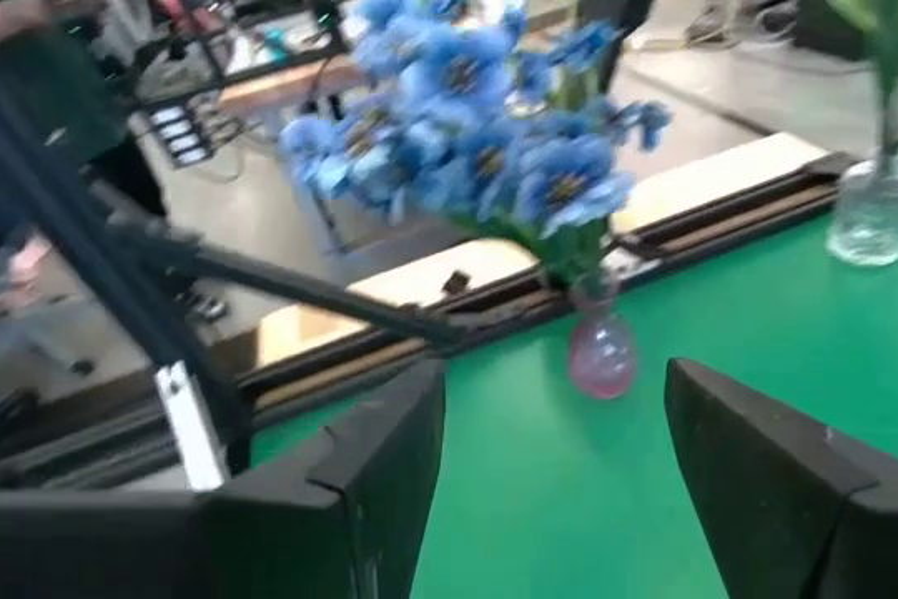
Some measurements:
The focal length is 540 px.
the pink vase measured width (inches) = 1.8
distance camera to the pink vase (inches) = 17.0
